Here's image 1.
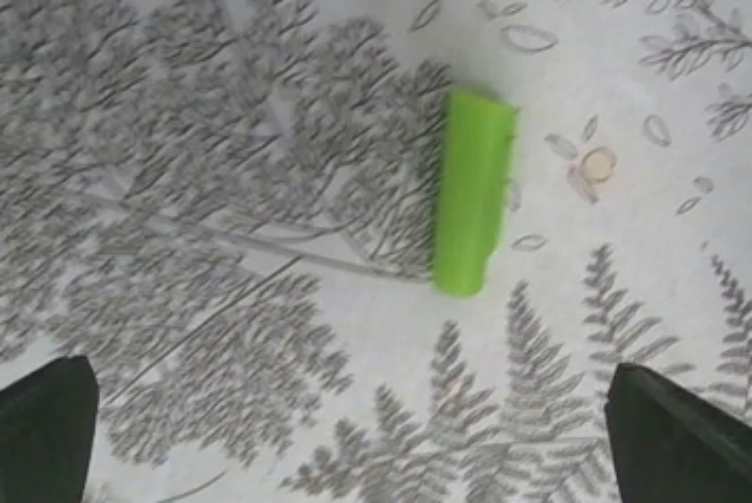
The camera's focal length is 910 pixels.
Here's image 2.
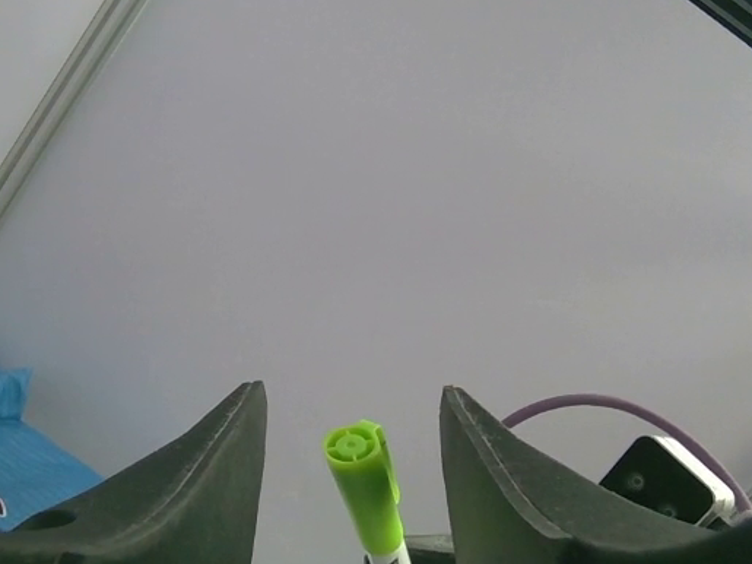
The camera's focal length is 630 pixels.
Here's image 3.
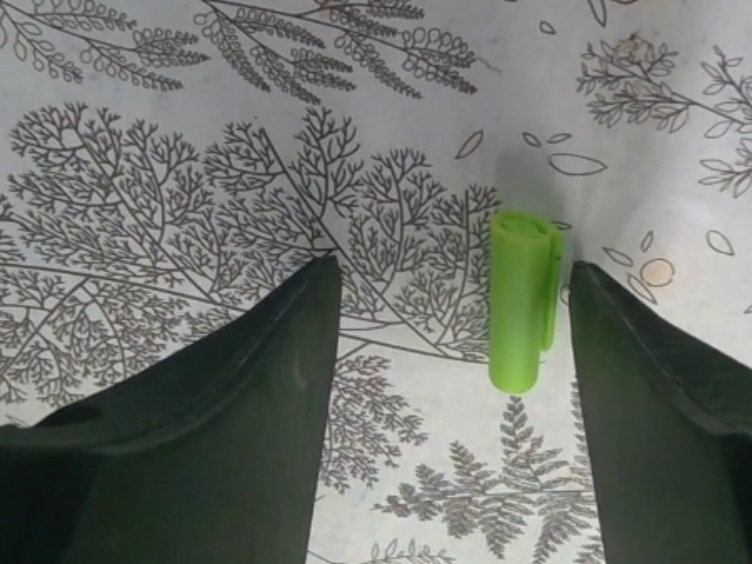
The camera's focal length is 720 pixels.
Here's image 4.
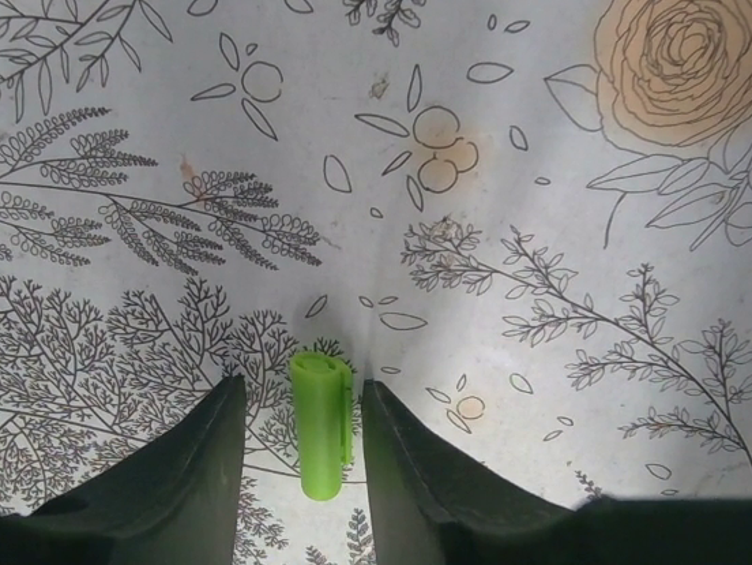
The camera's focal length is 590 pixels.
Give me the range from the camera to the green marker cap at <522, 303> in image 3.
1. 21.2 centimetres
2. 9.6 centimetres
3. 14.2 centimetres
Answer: 3. 14.2 centimetres
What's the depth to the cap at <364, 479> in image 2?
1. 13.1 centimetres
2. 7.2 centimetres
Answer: 1. 13.1 centimetres
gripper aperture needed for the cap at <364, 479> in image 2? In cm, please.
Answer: 1.2 centimetres
